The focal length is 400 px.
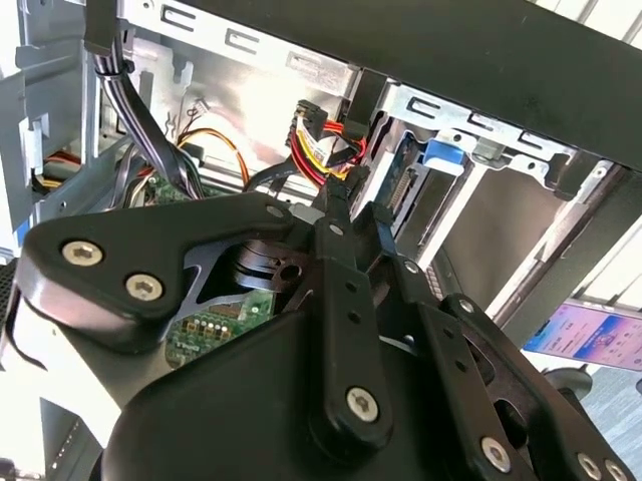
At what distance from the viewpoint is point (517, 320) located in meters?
0.196

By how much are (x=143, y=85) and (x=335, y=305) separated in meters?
0.230

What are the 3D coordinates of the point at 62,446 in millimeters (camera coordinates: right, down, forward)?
(-228, 185, 349)

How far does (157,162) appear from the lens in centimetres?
21.5

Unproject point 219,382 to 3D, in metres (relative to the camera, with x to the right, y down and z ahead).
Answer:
(-0.017, 0.024, 0.066)

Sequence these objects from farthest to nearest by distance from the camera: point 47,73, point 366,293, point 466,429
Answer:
point 47,73
point 366,293
point 466,429

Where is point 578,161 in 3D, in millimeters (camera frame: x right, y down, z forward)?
(103, -31, 156)

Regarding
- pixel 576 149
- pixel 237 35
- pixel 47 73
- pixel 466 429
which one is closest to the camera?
pixel 466 429

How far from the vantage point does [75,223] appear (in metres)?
0.076

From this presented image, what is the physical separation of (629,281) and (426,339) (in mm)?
423

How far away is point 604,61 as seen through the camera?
13.3cm

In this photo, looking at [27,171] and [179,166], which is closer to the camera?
[27,171]

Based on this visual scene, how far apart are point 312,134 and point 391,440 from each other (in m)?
0.151

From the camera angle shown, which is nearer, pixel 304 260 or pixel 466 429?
pixel 466 429

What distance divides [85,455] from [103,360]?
0.371 metres

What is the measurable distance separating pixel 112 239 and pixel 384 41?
0.105m

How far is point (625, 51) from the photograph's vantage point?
13.1 centimetres

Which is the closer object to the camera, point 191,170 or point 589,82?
point 589,82

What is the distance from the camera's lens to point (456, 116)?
0.486 feet

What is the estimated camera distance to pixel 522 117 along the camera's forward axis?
143 millimetres

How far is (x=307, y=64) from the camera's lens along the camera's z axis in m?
0.139

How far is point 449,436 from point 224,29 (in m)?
0.134

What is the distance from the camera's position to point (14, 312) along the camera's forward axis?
2.93 inches
